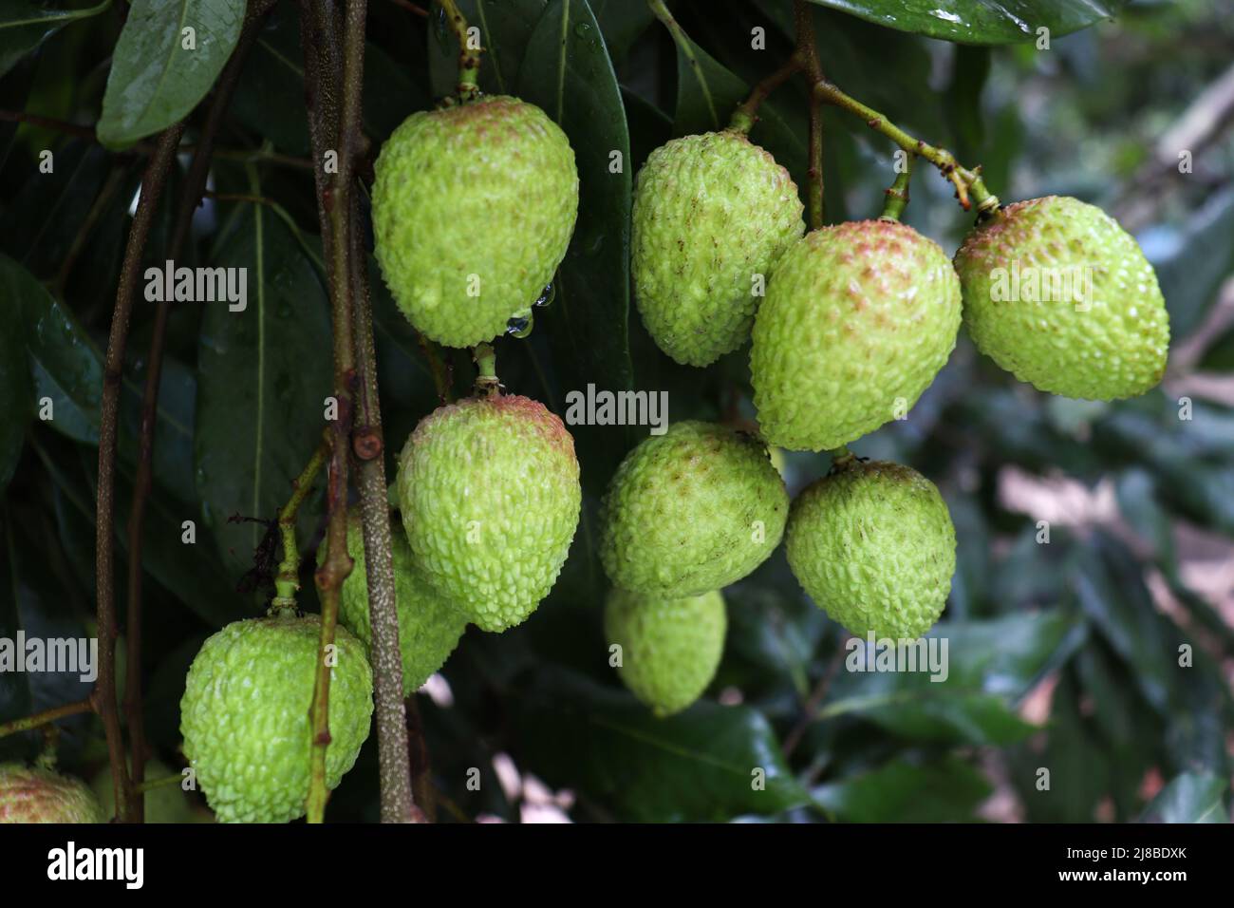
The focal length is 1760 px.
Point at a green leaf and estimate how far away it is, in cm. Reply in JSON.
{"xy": [260, 383], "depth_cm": 28.8}
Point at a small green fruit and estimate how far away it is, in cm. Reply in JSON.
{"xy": [474, 214], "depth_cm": 23.8}
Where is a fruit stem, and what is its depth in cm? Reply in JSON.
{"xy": [914, 146], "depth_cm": 25.7}
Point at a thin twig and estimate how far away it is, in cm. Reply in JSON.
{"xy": [106, 454], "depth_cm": 25.4}
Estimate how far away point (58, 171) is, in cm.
31.6
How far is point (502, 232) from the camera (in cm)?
23.9
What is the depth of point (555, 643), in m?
0.340
